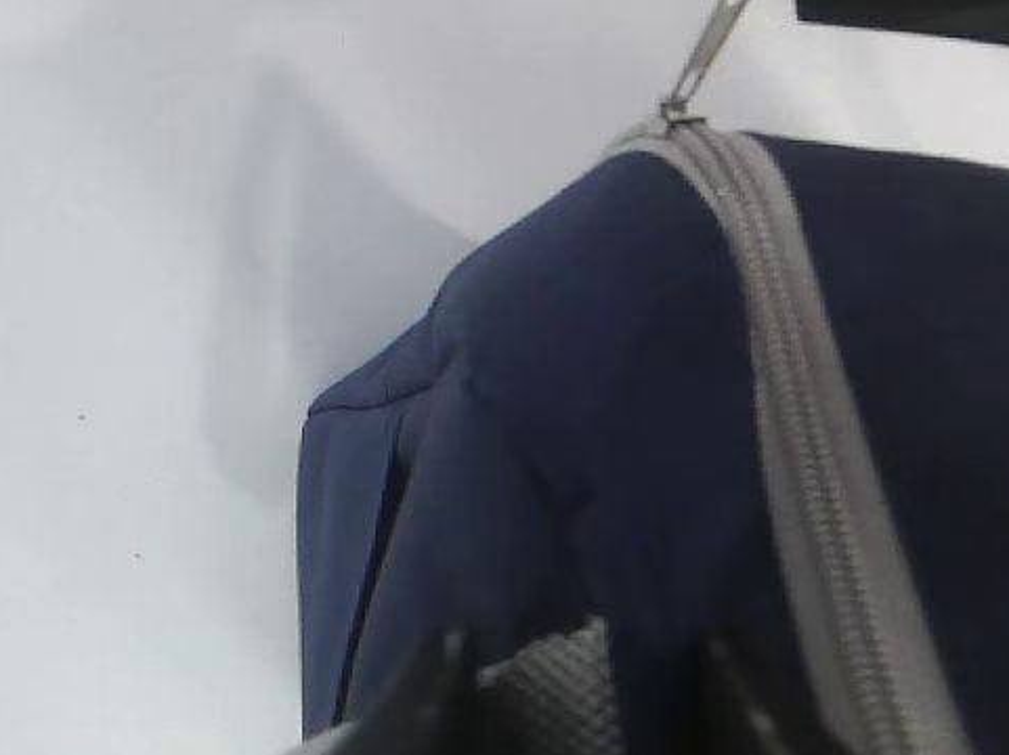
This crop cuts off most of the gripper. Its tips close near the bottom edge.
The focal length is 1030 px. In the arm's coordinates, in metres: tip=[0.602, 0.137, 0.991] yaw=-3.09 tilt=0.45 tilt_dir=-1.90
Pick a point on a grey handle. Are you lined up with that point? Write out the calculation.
Grey handle: pixel (554, 743)
Spot straight below the gripper: (588, 739)
Error right in the image ≈ -0.007 m
Error up in the image ≈ 0.004 m
Image right, in the arm's axes = (cos(yaw), sin(yaw)) = (cos(-3.09), sin(-3.09)) = (-0.999, -0.052)
Image up, in the arm's axes = (-sin(yaw), cos(yaw)) = (0.052, -0.999)
Move = error right × image right + error up × image up = -0.007 × (-0.999, -0.052) + 0.004 × (0.052, -0.999) = (0.007, -0.004) m
Goal = tip + move = (0.602, 0.137) + (0.007, -0.004) = (0.609, 0.133) m
Distance to move = √(0.007² + (-0.004)²) = 0.008 m
Lined up (within 0.02 m)? 0.008 < 0.02, so yes
